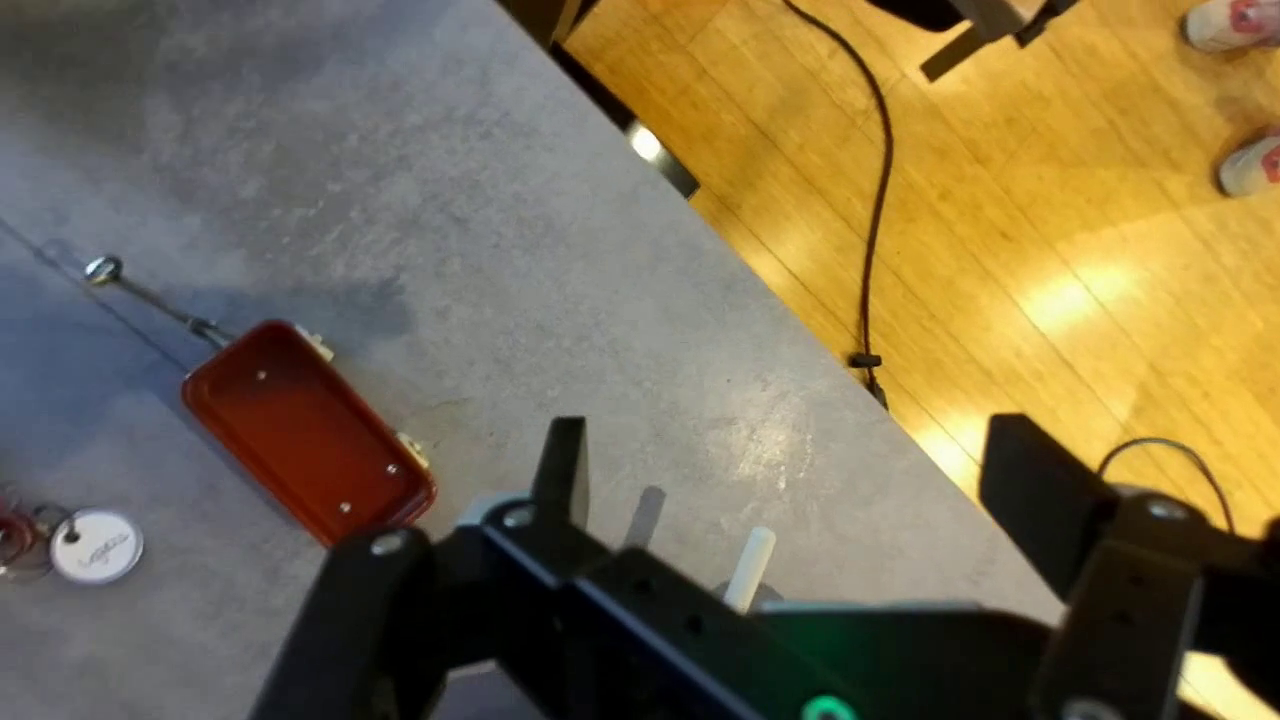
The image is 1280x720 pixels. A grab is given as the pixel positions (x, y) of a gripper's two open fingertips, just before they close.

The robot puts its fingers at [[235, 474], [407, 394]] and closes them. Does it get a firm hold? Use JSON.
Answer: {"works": true}

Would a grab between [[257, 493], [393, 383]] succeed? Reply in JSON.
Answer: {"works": true}

